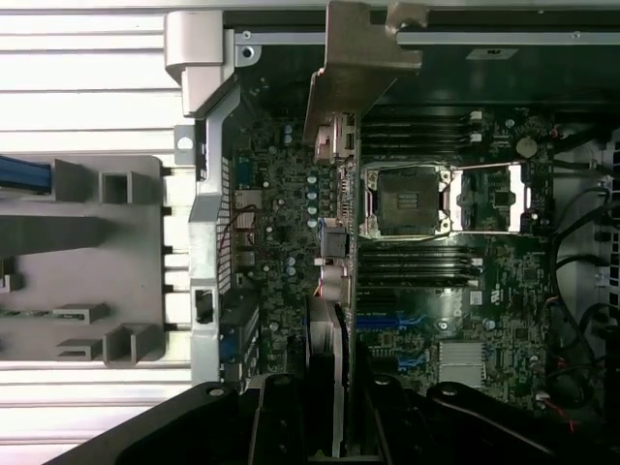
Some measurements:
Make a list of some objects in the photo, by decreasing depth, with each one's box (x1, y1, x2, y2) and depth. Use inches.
- black cable: [556, 254, 608, 269], 14.8 in
- black cable: [552, 160, 620, 179], 14.8 in
- black cable: [547, 119, 619, 158], 14.7 in
- green motherboard: [232, 108, 554, 407], 14.6 in
- black cable: [557, 187, 611, 229], 14.5 in
- black cable: [599, 213, 620, 231], 14.5 in
- CPU socket: [359, 165, 452, 240], 14.3 in
- black cable: [546, 364, 602, 409], 14.0 in
- black cable: [579, 303, 608, 334], 13.8 in

